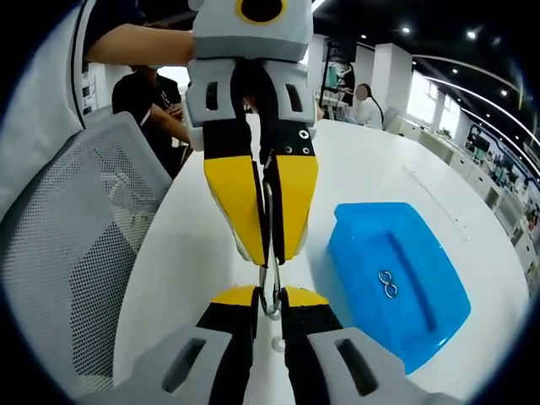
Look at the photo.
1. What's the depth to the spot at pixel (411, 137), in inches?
86.9 inches
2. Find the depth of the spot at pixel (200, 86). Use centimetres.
7.8 centimetres
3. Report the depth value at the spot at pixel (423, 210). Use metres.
0.263 metres
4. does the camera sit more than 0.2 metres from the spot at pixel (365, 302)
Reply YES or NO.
NO
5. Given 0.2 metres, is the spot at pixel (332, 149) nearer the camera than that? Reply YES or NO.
NO
